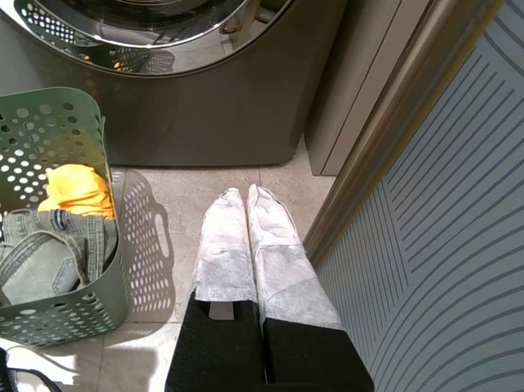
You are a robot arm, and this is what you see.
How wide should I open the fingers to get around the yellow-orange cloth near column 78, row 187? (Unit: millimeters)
122 mm

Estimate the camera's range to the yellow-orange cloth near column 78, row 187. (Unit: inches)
29.8 in

